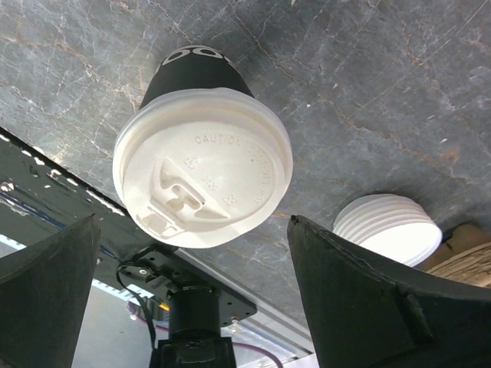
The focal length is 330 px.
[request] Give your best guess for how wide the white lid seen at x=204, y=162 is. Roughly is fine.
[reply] 8 centimeters
